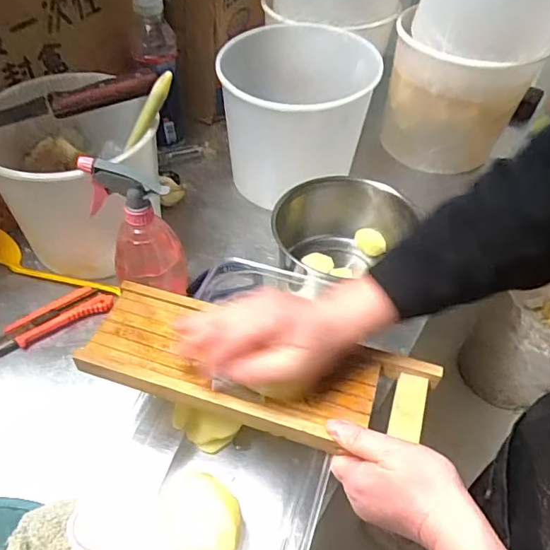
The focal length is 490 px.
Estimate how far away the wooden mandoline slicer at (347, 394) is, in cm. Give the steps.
Endpoints: (96, 329), (424, 418)
Real span ~ 29.9 cm
Span in pixels = sqrt((424 - 96)**2 + (418 - 329)**2) = 340 px
Distance = focal length * real span / span in pixels = 490 * 29.9 / 340 = 43.1 cm
